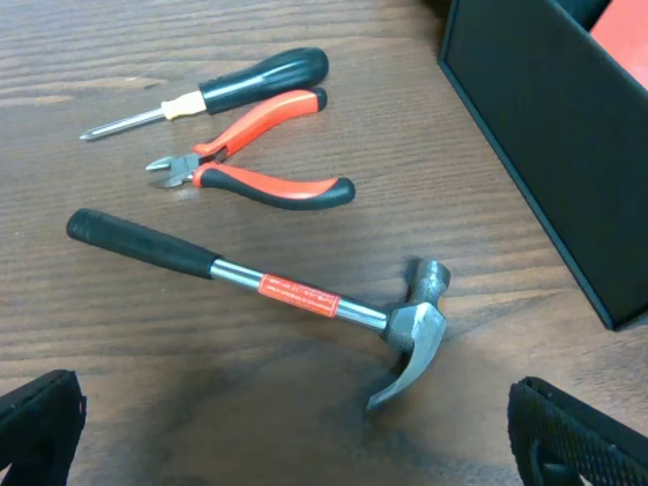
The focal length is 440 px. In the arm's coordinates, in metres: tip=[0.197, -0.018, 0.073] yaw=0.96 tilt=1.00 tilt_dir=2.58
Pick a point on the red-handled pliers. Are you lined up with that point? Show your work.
Red-handled pliers: pixel (200, 168)
Where the gripper would land if lowered straight down: (311, 443)
Gap right in the image ≈ -0.056 m
Gap up in the image ≈ 0.128 m
Image right, in the arm's axes = (cos(yaw), sin(yaw)) = (cos(0.96), sin(0.96)) = (0.574, 0.819)
Image up, in the arm's axes = (-sin(yaw), cos(yaw)) = (-0.819, 0.574)
Move = gap right * image right + gap up * image up = -0.056 * (0.574, 0.819) + 0.128 * (-0.819, 0.574) = (-0.137, 0.028) m
New position = tip + move = (0.197, -0.018) + (-0.137, 0.028) = (0.060, 0.010) m
Distance to move = sqrt((-0.137)^2 + 0.028^2) = 0.140 m
Lined up (within 0.02 m)? 0.140 >= 0.02, so no
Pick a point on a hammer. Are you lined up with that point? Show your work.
Hammer: pixel (409, 326)
Where the gripper would land if lowered straight down: (311, 443)
Gap right in the image ≈ 0.039 m
Gap up in the image ≈ 0.040 m
Image right, in the arm's axes = (cos(yaw), sin(yaw)) = (cos(0.96), sin(0.96)) = (0.574, 0.819)
Image up, in the arm's axes = (-sin(yaw), cos(yaw)) = (-0.819, 0.574)
Move = gap right * image right + gap up * image up = 0.039 * (0.574, 0.819) + 0.040 * (-0.819, 0.574) = (-0.010, 0.055) m
New position = tip + move = (0.197, -0.018) + (-0.010, 0.055) = (0.187, 0.037) m
Distance to move = sqrt((-0.010)^2 + 0.055^2) = 0.056 m
Lined up (within 0.02 m)? 0.056 >= 0.02, so no
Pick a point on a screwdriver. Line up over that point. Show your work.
Screwdriver: pixel (292, 69)
Where the gripper would land if lowered straight down: (311, 443)
Gap right in the image ≈ -0.008 m
Gap up in the image ≈ 0.193 m
Image right, in the arm's axes = (cos(yaw), sin(yaw)) = (cos(0.96), sin(0.96)) = (0.574, 0.819)
Image up, in the arm's axes = (-sin(yaw), cos(yaw)) = (-0.819, 0.574)
Move = gap right * image right + gap up * image up = -0.008 * (0.574, 0.819) + 0.193 * (-0.819, 0.574) = (-0.163, 0.104) m
New position = tip + move = (0.197, -0.018) + (-0.163, 0.104) = (0.034, 0.086) m
Distance to move = sqrt((-0.163)^2 + 0.104^2) = 0.193 m
Lined up to begin with (within 0.02 m)? 0.193 >= 0.02, so no
